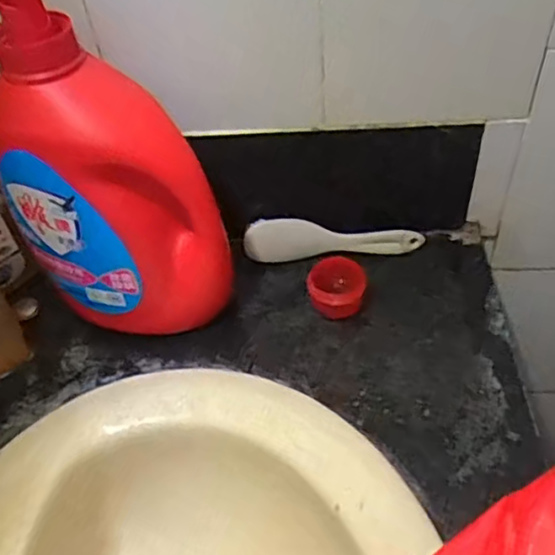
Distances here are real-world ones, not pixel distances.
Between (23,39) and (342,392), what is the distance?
392mm

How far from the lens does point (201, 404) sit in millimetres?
559

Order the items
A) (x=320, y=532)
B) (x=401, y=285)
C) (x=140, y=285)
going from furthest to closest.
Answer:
(x=401, y=285)
(x=140, y=285)
(x=320, y=532)

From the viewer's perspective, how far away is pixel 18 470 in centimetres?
53.4

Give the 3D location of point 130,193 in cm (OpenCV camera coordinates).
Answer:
(-12.1, -7.0, 50.9)

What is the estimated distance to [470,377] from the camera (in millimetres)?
571

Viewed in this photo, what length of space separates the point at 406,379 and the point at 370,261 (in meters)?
0.146

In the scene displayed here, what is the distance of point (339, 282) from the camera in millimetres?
621

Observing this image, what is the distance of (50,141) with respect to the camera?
47.7 centimetres

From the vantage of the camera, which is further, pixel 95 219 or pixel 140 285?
pixel 140 285

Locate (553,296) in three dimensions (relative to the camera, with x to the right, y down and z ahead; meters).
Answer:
(0.360, 0.025, 0.791)

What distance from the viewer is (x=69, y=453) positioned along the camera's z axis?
54.2 centimetres

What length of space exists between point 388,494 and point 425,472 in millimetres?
41

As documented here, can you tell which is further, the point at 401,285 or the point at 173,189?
the point at 401,285

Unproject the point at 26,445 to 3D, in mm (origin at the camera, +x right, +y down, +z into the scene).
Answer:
(-217, 146, 550)

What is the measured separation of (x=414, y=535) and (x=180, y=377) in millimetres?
245

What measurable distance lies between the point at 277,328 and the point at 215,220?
0.141 m

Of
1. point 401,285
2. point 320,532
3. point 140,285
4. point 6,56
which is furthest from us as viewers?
point 401,285

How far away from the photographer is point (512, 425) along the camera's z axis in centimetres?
53.6

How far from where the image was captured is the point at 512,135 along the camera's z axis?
0.619 metres

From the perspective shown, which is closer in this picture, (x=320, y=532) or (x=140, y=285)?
(x=320, y=532)

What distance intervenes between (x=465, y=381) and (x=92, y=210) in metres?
0.365

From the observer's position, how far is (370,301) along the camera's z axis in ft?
2.041
